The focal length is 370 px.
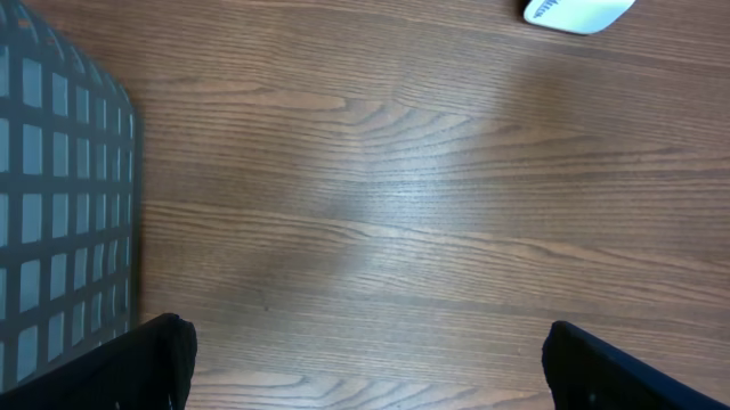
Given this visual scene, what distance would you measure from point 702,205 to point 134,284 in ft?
1.96

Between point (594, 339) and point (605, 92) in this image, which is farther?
point (605, 92)

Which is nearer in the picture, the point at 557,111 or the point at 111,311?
the point at 111,311

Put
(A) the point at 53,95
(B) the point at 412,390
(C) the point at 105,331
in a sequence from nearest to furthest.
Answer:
(A) the point at 53,95 < (C) the point at 105,331 < (B) the point at 412,390

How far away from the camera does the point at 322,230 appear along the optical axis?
0.37 metres

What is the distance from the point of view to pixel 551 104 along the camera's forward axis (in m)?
0.39

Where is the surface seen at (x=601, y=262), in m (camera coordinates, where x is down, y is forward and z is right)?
(0.061, 0.400, 0.255)

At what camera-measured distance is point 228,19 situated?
35.8 centimetres

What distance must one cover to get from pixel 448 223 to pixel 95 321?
310 mm

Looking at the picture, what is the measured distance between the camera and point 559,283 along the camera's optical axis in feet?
1.30

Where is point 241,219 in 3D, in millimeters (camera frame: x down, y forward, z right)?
(13, 364, -124)

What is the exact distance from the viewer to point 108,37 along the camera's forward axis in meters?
0.35

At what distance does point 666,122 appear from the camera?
0.40 meters

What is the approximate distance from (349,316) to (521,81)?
0.993 ft

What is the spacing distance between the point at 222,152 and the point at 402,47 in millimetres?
207

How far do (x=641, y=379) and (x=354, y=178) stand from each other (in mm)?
320

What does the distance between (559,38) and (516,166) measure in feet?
0.47

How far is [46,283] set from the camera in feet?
0.68

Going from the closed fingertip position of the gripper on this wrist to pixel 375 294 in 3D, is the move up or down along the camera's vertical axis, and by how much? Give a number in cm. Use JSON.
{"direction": "down", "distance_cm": 5.6}

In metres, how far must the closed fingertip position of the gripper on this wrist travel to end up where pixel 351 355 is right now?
0.31

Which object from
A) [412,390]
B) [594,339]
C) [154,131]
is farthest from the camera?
[412,390]

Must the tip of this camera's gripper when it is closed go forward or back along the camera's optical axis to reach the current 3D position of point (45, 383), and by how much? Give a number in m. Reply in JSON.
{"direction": "back", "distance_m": 0.036}

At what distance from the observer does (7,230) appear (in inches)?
7.08

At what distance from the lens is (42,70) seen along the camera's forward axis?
202mm

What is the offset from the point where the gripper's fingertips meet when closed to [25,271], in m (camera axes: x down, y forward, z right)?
(0.000, 0.096, -0.178)

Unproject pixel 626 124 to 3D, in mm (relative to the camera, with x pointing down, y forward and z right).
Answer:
(-89, 398, 282)
